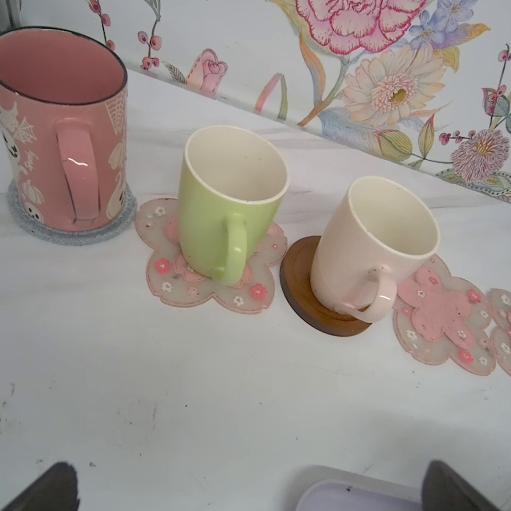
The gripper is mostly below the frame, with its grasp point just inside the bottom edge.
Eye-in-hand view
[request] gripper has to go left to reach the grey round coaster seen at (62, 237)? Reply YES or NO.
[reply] YES
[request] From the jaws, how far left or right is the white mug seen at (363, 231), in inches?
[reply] 3.4 in right
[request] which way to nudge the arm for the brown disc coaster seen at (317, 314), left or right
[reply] Right
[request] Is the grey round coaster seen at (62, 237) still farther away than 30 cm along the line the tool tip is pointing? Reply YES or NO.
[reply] NO
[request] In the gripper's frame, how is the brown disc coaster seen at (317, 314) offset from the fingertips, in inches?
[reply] 2.6 in right, 3.5 in down and 8.9 in forward
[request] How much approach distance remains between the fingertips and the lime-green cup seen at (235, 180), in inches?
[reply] Approx. 10.1 in
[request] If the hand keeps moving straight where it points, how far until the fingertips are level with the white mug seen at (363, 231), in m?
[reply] Approx. 0.188 m
